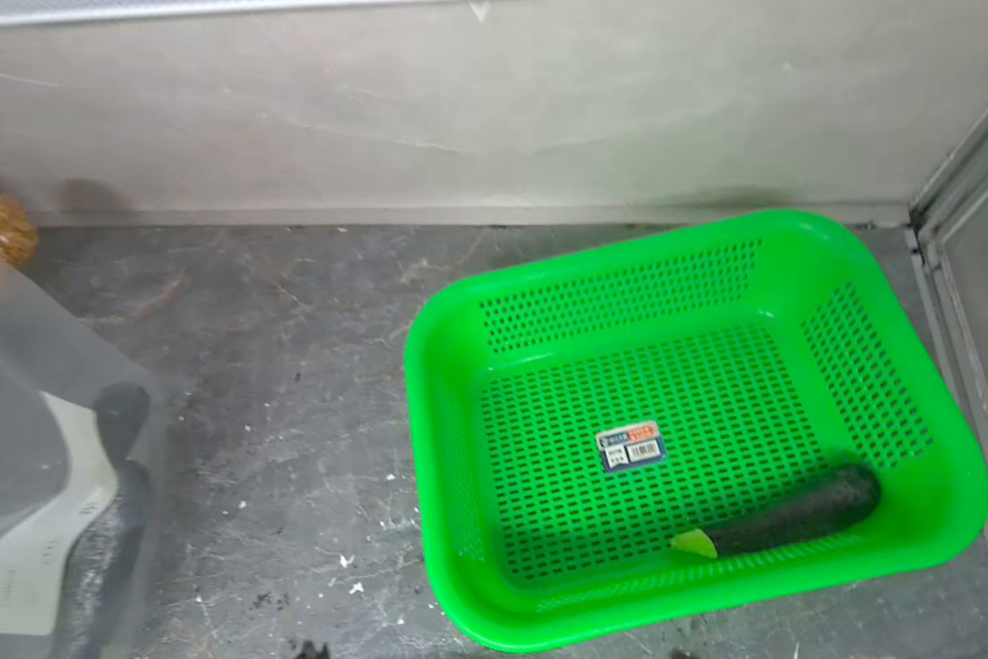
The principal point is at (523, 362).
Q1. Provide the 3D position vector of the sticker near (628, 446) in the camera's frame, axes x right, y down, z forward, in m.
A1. (0.108, 0.067, 0.480)

